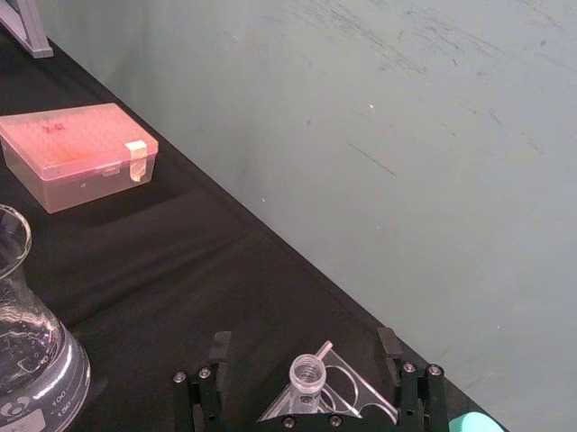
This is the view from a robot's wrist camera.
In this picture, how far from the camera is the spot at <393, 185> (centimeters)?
Approx. 70 centimeters.
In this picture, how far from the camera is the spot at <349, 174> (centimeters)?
Approx. 74 centimeters.
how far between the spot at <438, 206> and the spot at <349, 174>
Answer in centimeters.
Approx. 19 centimeters.
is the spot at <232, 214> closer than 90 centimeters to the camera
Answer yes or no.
Yes.
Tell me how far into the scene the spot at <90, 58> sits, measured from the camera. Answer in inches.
Approx. 45 inches.
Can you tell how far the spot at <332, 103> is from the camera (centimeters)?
Approx. 70 centimeters.
